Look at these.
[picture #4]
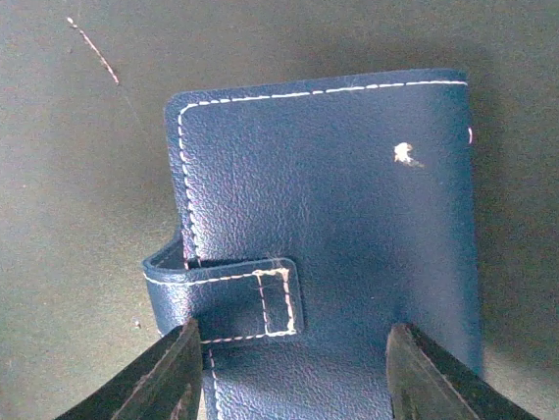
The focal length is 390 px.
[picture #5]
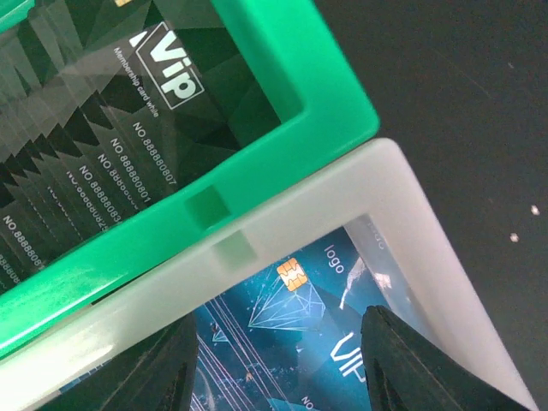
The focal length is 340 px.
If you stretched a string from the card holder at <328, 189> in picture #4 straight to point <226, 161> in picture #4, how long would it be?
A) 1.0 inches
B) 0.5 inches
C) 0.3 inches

A) 1.0 inches

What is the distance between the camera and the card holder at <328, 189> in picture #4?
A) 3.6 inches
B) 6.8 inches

A) 3.6 inches

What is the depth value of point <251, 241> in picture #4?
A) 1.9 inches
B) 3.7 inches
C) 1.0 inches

B) 3.7 inches

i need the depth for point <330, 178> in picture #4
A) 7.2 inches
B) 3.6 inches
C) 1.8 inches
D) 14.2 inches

B) 3.6 inches

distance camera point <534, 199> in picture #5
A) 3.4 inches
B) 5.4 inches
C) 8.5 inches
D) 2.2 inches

B) 5.4 inches

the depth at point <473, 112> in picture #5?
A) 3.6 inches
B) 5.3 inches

B) 5.3 inches

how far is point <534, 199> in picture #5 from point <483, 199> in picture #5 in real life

0.8 inches.

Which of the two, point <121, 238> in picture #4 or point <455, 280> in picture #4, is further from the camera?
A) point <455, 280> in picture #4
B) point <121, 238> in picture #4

B) point <121, 238> in picture #4

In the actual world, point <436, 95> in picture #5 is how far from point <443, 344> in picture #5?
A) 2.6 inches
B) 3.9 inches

B) 3.9 inches

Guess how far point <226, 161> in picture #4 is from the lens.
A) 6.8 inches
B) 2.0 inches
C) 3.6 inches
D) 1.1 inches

C) 3.6 inches

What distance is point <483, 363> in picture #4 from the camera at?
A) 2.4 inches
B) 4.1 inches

B) 4.1 inches

